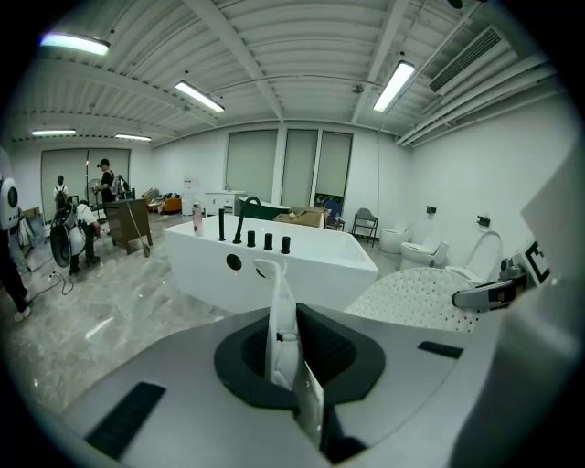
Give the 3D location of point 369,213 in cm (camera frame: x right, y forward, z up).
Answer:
(179.3, 296.0, 52.3)

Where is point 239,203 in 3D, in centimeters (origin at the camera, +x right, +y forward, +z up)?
(-130.1, 324.2, 80.2)

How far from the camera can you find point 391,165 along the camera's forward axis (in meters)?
2.755

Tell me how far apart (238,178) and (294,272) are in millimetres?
3909

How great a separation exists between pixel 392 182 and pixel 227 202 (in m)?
4.205

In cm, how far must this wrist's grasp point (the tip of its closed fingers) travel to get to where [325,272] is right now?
60.1

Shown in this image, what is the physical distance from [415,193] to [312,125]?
9.762ft

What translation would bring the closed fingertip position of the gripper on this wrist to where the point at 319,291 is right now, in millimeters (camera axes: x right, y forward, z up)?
(136, 600, -246)

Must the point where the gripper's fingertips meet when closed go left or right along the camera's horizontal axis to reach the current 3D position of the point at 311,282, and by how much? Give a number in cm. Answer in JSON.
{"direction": "right", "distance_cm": 9.0}

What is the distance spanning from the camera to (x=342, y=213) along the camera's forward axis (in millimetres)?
3350

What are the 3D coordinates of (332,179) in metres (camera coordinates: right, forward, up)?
(1.005, 3.304, 1.433)

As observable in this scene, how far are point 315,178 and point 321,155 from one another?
0.623 metres

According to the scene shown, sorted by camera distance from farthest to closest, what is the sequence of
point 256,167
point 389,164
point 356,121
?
1. point 256,167
2. point 389,164
3. point 356,121

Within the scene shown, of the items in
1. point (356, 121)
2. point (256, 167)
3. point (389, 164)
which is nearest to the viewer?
point (356, 121)

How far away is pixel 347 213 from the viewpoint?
3.322m

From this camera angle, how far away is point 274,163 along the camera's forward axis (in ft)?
10.985

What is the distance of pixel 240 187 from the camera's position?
12.451 feet

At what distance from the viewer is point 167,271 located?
121.1 cm

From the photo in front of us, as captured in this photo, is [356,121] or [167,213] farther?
[167,213]

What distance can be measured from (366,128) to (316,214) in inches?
109.77

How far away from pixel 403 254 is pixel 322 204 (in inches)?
89.29

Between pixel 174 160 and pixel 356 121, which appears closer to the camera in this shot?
pixel 356 121

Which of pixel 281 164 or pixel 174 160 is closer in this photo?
pixel 281 164

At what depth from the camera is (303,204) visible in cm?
365.4

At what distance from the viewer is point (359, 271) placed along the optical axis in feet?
2.092

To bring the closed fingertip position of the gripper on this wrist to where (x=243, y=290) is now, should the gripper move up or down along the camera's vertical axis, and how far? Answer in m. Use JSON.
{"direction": "down", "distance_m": 0.293}

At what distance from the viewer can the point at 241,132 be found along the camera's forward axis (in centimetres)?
335.9
